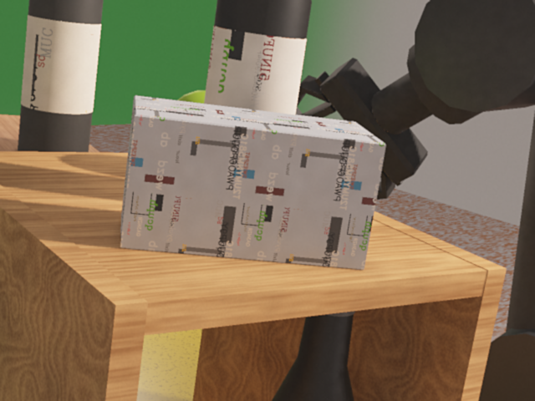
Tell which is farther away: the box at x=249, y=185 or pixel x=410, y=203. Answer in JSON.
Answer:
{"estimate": "pixel x=410, y=203"}
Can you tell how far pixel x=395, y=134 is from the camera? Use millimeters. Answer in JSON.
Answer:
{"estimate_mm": 856}
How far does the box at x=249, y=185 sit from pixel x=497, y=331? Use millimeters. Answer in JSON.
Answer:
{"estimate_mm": 3046}
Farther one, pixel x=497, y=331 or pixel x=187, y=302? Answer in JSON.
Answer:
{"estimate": "pixel x=497, y=331"}
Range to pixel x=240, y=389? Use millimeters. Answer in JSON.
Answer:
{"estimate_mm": 765}
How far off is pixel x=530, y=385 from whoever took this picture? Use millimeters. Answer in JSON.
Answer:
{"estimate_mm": 775}
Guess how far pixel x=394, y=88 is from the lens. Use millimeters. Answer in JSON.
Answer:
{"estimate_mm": 824}
